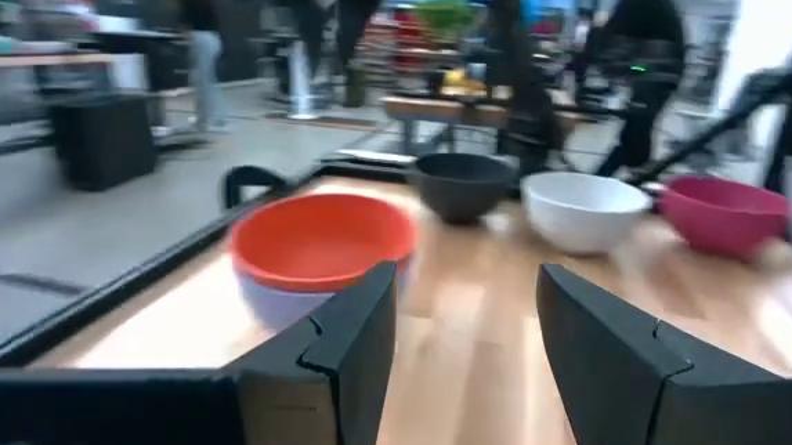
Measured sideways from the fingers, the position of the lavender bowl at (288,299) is 10.3cm left.
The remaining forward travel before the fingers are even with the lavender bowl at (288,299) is 14.9cm.
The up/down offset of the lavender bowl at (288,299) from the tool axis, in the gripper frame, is 9.6cm down.
